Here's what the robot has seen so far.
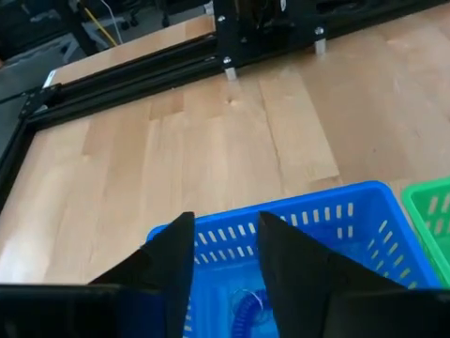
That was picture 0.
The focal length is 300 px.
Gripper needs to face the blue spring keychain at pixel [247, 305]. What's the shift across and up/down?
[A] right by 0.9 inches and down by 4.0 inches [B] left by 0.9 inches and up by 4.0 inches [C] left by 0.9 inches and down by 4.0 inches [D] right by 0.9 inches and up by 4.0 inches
A
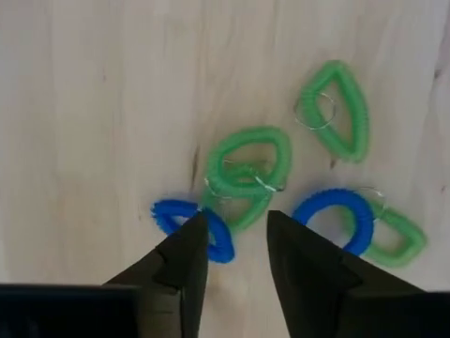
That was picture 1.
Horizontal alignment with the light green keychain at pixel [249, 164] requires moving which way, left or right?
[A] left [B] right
B
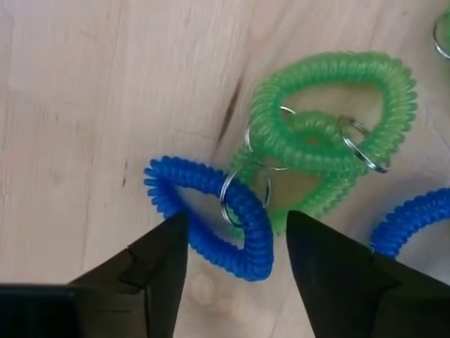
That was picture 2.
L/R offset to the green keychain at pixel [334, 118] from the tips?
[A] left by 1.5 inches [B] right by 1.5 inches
B
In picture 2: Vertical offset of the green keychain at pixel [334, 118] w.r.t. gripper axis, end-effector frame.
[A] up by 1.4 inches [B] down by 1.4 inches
A
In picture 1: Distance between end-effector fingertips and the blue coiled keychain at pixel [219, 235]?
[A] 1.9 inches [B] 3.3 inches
B
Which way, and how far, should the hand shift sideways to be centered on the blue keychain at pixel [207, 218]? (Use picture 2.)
left by 0.3 inches
